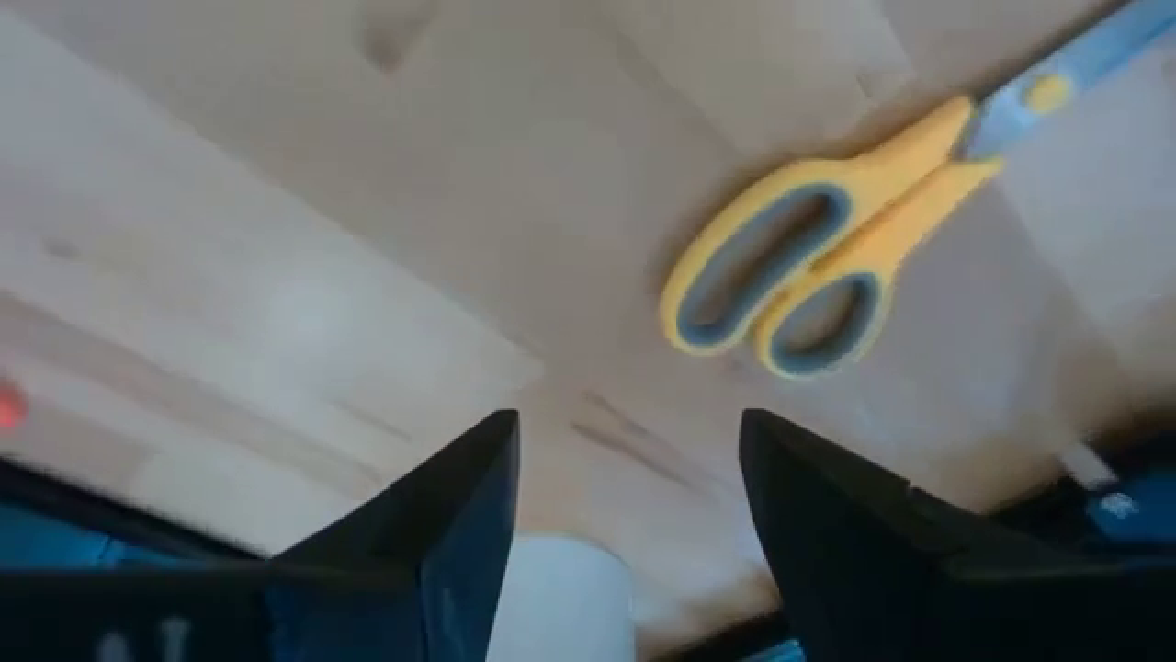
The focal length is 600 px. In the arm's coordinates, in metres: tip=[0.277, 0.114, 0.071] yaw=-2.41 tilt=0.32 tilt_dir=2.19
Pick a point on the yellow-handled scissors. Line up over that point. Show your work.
Yellow-handled scissors: pixel (836, 249)
Where the gripper would land: (630, 220)
Error right in the picture ≈ 0.061 m
Error up in the picture ≈ -0.007 m
Picture right, in the arm's axes = (cos(yaw), sin(yaw)) = (cos(-2.41), sin(-2.41)) = (-0.744, -0.668)
Picture up, in the arm's axes = (-sin(yaw), cos(yaw)) = (0.668, -0.744)
Move = error right · picture right + error up · picture up = 0.061 · (-0.744, -0.668) + (-0.007) · (0.668, -0.744) = (-0.050, -0.036) m
Target = tip + move = (0.277, 0.114) + (-0.050, -0.036) = (0.227, 0.078) m
Distance to move = √((-0.050)² + (-0.036)²) = 0.062 m
Lined up before moving (within 0.02 m)? 0.062 ≥ 0.02, so no
